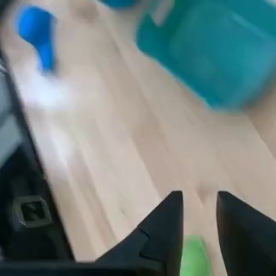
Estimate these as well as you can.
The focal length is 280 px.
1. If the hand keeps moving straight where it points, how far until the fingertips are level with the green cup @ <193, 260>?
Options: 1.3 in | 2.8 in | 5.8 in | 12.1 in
5.8 in
